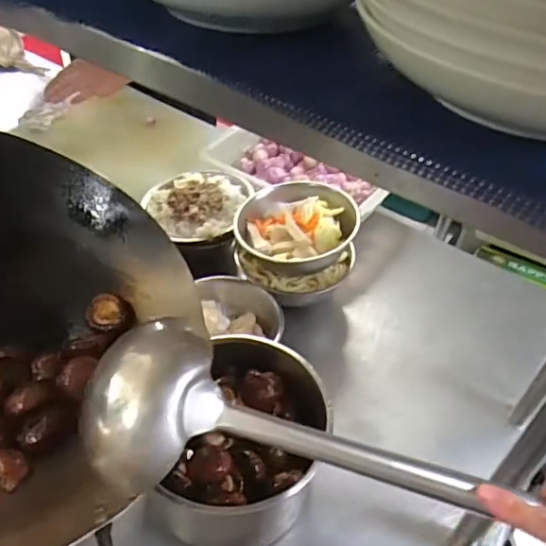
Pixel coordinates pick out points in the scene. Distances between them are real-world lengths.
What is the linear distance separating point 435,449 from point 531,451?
20.8 centimetres

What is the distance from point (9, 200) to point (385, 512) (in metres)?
0.53

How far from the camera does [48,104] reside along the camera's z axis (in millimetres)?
1086

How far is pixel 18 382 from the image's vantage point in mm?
481

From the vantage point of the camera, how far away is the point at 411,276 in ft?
2.68

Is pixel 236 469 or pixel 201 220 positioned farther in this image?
pixel 201 220

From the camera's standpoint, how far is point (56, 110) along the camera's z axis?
1082 mm

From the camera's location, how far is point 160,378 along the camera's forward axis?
1.329 feet

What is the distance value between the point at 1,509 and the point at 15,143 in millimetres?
363

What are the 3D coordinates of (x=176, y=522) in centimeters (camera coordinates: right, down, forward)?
(-9.9, 25.5, 54.9)

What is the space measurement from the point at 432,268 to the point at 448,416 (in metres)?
0.26

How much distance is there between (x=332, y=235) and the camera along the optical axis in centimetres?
73.0

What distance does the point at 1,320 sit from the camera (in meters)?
0.55

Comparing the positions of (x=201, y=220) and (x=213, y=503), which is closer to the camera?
(x=213, y=503)

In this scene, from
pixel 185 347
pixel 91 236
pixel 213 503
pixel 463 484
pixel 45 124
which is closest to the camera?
pixel 463 484

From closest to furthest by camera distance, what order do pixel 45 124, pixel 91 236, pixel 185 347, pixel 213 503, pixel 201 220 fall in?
pixel 185 347, pixel 213 503, pixel 91 236, pixel 201 220, pixel 45 124

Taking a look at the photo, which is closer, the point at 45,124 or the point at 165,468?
the point at 165,468

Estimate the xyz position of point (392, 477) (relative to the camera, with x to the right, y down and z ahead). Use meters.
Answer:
(0.083, 0.143, 0.376)

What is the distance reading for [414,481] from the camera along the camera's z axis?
0.37 metres

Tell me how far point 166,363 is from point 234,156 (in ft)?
2.01

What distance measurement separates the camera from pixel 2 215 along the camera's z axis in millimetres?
568

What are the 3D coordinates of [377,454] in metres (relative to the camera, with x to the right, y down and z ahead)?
(0.073, 0.127, 0.377)

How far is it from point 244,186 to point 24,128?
0.49 meters
